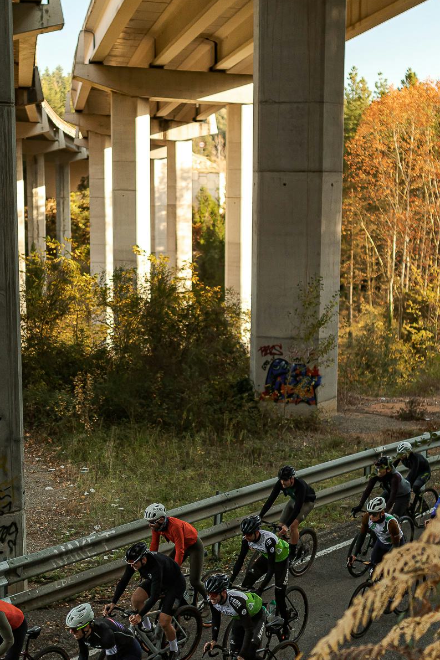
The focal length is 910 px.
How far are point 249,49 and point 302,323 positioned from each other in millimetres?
19776

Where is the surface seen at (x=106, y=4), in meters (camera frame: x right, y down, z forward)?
(-4.11, -11.76, 33.05)

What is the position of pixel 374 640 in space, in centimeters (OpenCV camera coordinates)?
(162, 325, 941)

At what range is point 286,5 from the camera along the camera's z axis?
1978 cm

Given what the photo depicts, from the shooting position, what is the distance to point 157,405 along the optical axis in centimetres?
1966

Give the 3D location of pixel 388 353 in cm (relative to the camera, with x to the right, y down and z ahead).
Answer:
(563, 79, 3043)

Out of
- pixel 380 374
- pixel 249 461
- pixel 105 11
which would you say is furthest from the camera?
pixel 105 11

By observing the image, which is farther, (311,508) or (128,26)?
(128,26)

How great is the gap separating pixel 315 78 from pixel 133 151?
23.3 m

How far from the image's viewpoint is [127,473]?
51.9ft

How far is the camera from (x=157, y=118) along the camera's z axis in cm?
6247

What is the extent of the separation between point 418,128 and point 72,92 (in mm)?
20859

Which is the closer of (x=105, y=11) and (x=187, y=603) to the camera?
(x=187, y=603)

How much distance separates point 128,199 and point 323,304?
23.3 metres

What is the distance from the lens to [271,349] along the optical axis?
20.4 meters

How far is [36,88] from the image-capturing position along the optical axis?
45.2 metres

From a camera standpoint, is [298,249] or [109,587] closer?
[109,587]

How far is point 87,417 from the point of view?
64.0 ft

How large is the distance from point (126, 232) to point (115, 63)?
305 inches

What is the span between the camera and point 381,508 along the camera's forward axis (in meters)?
10.1

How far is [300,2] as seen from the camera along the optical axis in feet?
64.9

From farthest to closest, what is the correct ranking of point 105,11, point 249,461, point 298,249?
point 105,11, point 298,249, point 249,461

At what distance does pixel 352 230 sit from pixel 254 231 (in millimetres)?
29070
